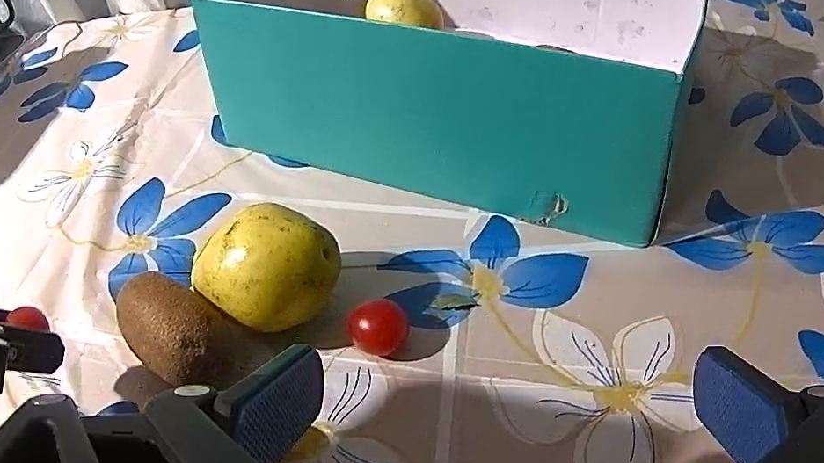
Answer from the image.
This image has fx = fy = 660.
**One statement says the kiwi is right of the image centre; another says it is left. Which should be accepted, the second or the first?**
the second

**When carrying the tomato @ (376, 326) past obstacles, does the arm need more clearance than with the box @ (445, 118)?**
no

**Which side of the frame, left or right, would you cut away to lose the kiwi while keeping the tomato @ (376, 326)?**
left

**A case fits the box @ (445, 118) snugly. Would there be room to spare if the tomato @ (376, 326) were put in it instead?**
yes

